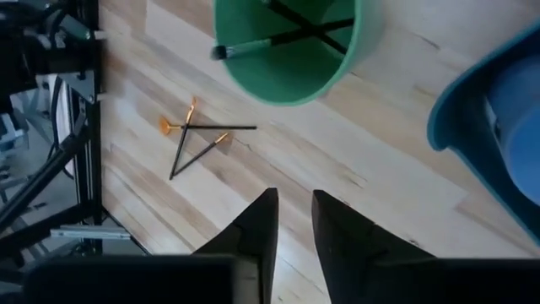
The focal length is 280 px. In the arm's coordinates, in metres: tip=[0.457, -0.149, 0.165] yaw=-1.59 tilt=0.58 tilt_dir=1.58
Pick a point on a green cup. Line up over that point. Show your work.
Green cup: at (287, 51)
Where the gripper would land: (387, 115)
Gap right in the image ≈ -0.058 m
Gap up in the image ≈ 0.054 m
Image right, in the arm's axes = (cos(yaw), sin(yaw)) = (cos(-1.59), sin(-1.59)) = (-0.019, -1.000)
Image up, in the arm's axes = (-sin(yaw), cos(yaw)) = (1.000, -0.019)
Move = gap right · image right + gap up · image up = -0.058 · (-0.019, -1.000) + 0.054 · (1.000, -0.019) = (0.055, 0.057) m
New position = tip + move = (0.457, -0.149) + (0.055, 0.057) = (0.512, -0.092) m
Length of the move = √(0.055² + 0.057²) = 0.079 m
Lined up before the move (within 0.02 m)? 0.079 ≥ 0.02, so no
